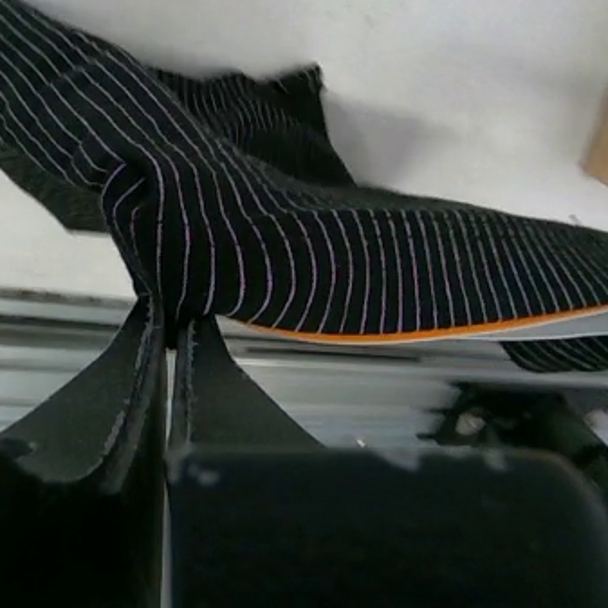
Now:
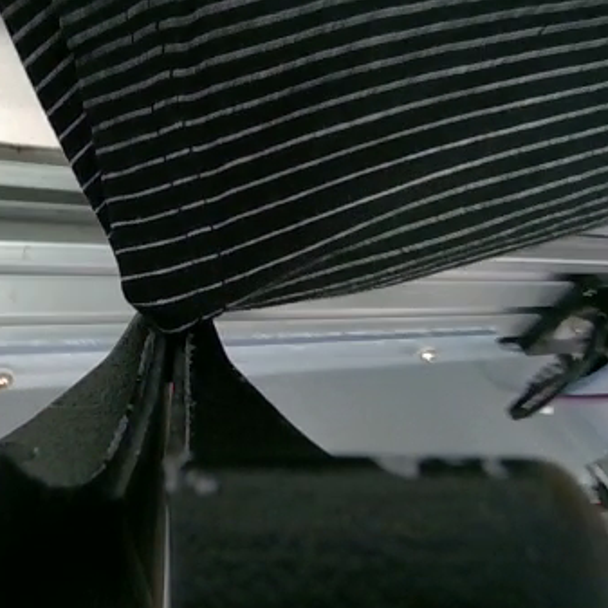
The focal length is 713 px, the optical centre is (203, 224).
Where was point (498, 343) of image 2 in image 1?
[416, 437]
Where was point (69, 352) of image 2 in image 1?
hidden
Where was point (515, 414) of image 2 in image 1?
hidden
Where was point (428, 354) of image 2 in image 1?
[361, 442]
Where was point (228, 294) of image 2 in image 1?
moved
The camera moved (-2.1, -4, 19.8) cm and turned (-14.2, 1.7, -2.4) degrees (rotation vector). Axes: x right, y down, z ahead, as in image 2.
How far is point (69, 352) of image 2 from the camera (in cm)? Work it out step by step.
In image 1: hidden, so can't triangulate
Depth ≈ 30.0 cm
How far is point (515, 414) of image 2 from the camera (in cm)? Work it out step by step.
In image 1: hidden, so can't triangulate
Depth ≈ 53.9 cm
